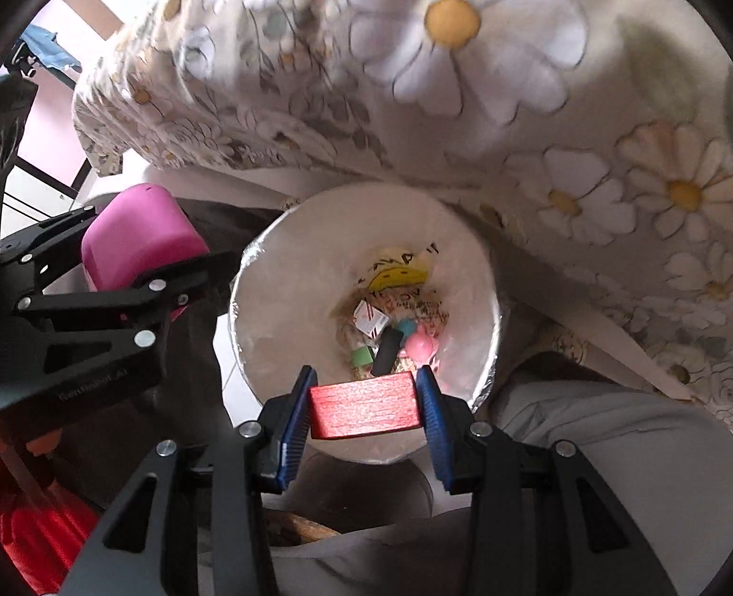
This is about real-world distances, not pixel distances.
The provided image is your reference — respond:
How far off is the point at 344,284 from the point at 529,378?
0.293m

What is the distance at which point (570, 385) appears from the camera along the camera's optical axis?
0.240 m

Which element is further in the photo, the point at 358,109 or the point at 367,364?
the point at 367,364

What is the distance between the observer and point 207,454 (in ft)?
0.217

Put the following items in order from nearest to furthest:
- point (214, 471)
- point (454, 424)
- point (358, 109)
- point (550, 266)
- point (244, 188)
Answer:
point (214, 471) → point (454, 424) → point (358, 109) → point (550, 266) → point (244, 188)

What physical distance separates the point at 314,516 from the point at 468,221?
1.013ft

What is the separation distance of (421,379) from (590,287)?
152mm

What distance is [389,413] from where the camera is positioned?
0.309 ft

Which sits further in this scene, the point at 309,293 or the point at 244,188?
the point at 244,188

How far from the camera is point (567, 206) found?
0.319 feet

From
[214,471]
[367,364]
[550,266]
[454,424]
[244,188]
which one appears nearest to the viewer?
[214,471]

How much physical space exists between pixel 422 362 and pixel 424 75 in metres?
0.434

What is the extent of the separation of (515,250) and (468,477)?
0.682 ft

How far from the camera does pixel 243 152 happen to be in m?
0.297

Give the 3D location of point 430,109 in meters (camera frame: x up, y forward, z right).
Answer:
(0.072, 0.092, 0.024)

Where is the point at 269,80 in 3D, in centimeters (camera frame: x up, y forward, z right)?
(11.6, 11.6, -5.2)

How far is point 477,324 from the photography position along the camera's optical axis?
253mm

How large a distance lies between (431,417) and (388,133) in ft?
0.402

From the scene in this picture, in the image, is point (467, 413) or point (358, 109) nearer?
point (467, 413)

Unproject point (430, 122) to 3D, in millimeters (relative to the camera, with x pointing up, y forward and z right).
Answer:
(70, 99, 25)

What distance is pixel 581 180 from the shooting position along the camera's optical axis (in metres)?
0.078

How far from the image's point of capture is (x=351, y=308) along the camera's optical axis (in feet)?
1.588

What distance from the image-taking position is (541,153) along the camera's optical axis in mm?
80
